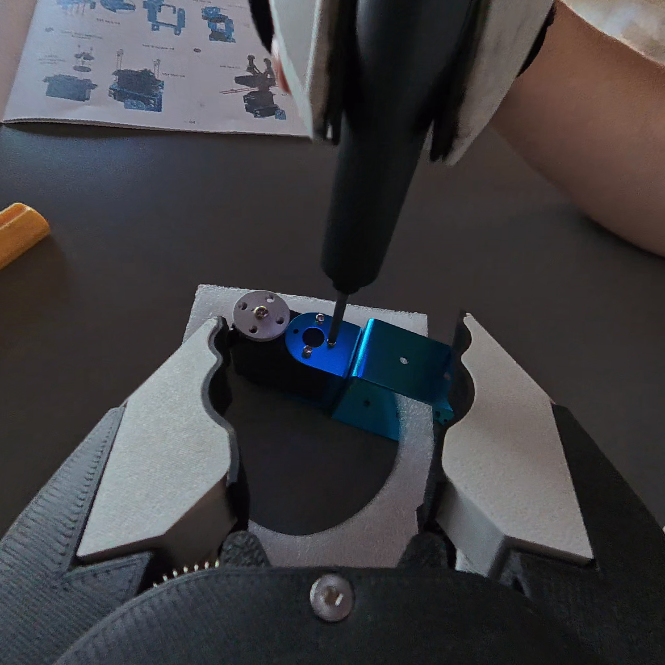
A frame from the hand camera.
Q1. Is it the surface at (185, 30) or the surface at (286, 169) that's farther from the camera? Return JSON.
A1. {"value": "surface at (185, 30)"}

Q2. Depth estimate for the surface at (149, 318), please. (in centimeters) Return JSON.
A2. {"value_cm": 18.0}

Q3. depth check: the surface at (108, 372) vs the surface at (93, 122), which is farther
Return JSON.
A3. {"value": "surface at (93, 122)"}

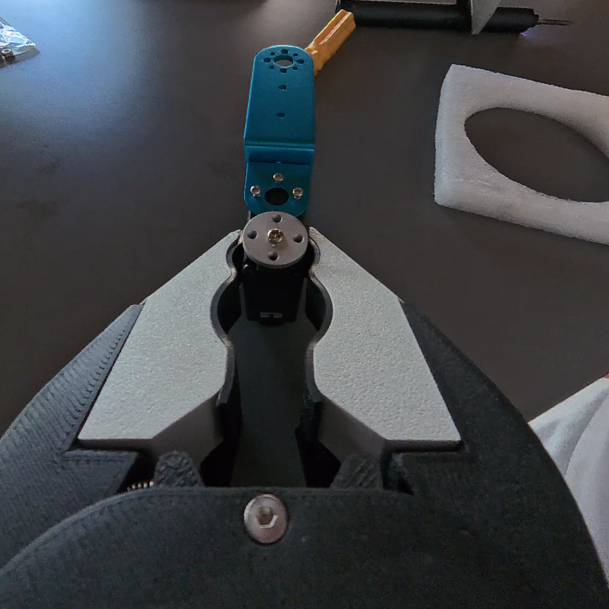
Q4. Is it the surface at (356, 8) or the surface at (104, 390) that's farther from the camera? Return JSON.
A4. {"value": "surface at (356, 8)"}

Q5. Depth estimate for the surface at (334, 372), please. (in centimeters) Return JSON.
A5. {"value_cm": 7.9}

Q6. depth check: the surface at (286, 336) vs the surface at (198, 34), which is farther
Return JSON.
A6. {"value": "surface at (198, 34)"}

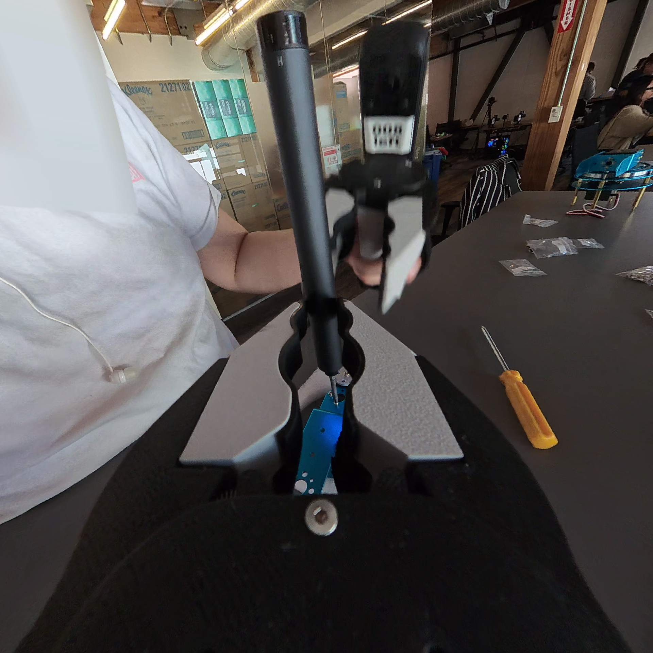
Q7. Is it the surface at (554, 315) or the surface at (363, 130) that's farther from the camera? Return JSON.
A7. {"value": "surface at (554, 315)"}

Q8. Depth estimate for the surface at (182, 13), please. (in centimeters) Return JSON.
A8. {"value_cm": 395.9}

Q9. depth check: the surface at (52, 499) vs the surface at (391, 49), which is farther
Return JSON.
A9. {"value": "surface at (52, 499)"}

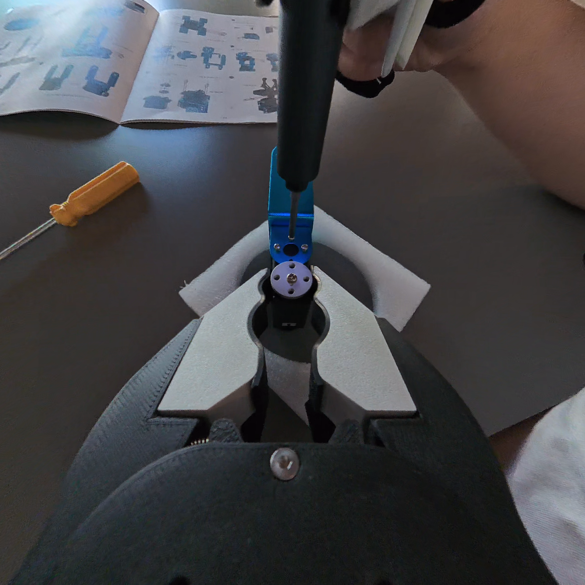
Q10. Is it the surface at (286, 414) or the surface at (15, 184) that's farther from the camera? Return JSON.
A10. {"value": "surface at (15, 184)"}

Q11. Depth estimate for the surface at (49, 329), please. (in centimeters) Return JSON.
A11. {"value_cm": 15.3}

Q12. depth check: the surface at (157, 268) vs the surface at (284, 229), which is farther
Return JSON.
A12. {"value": "surface at (157, 268)"}

